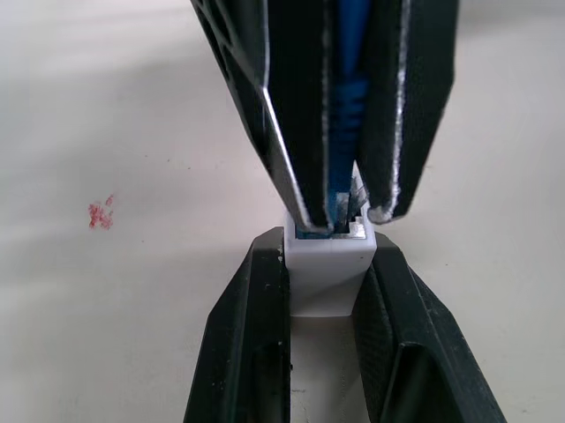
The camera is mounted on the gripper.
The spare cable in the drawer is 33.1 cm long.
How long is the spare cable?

33.1 cm

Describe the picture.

Black gripper fingers hold a small white part over a pale surface with a small red mark, while a black tool with a blue piece inside reaches it from above.

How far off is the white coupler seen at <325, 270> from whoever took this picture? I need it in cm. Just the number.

7.4

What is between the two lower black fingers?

A small white block-like part is between the two lower black fingers.

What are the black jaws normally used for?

They are used for gripping and holding objects.

